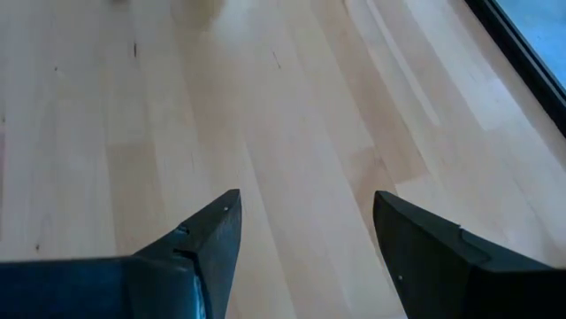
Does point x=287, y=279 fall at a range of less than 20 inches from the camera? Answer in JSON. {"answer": true}
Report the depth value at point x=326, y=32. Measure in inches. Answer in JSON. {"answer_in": 15.2}
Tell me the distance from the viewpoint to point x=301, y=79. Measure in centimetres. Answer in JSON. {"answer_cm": 35.2}
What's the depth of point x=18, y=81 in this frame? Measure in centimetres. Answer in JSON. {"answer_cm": 31.8}
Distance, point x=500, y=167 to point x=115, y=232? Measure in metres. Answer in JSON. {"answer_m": 0.418}
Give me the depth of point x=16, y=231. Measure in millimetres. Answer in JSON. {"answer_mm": 259}
